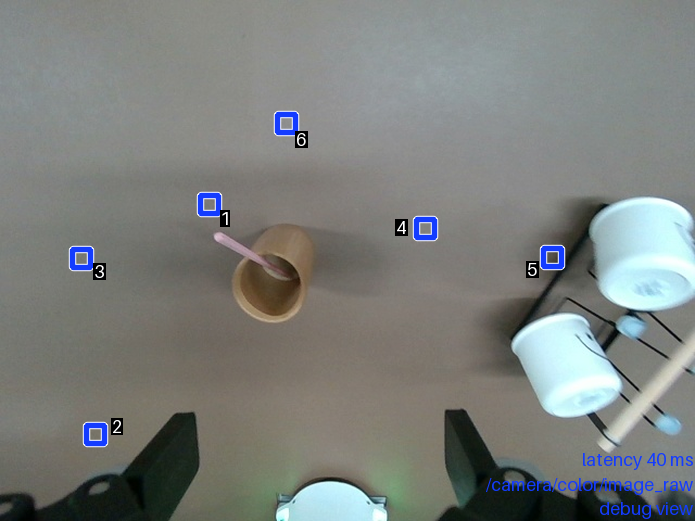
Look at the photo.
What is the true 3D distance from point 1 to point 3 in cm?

20.1 cm

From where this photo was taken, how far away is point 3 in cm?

57.6 cm

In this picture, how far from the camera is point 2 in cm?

67.8 cm

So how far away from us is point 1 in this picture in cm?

54.9 cm

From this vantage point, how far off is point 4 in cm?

55.5 cm

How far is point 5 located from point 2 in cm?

75.5 cm

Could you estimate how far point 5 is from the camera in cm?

56.6 cm

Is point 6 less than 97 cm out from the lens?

yes

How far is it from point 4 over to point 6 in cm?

22.1 cm

